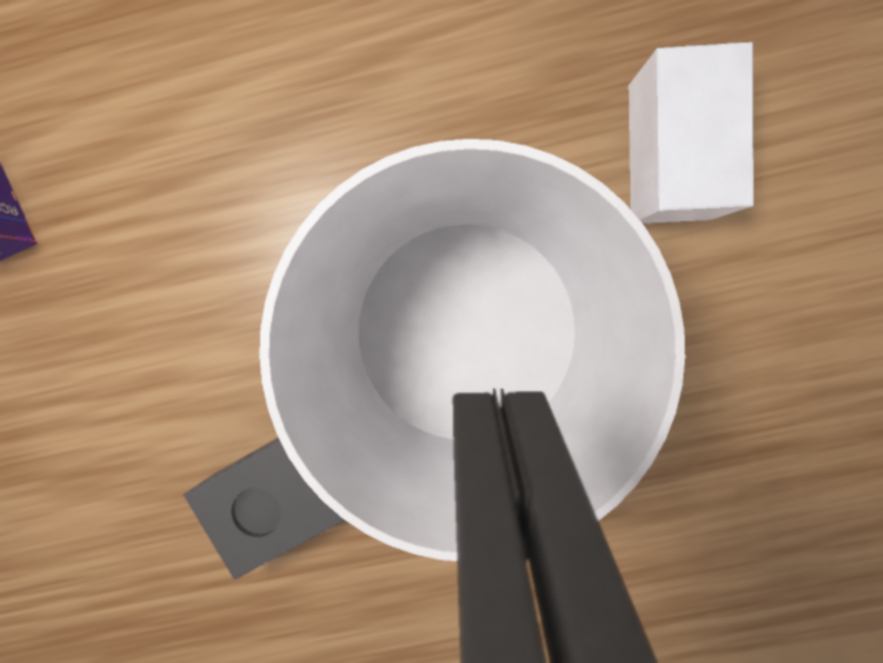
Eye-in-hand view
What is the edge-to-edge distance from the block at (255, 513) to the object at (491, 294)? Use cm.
3.4 centimetres

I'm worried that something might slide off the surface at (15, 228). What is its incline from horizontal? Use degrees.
90 degrees

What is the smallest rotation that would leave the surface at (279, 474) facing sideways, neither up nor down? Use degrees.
90 degrees

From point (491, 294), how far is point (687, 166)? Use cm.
11.1 centimetres

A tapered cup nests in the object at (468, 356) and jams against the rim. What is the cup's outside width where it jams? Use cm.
13.0 centimetres

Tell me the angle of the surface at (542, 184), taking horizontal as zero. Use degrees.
89 degrees

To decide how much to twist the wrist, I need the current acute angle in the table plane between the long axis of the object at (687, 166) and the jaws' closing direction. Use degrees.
89 degrees

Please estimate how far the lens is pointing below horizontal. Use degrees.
86 degrees

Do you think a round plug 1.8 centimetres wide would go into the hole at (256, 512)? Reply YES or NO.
YES

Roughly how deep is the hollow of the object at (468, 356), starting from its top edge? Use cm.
11.0 centimetres

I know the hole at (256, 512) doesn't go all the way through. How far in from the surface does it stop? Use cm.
0.4 centimetres

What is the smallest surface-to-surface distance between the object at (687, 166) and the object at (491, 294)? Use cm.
4.3 centimetres

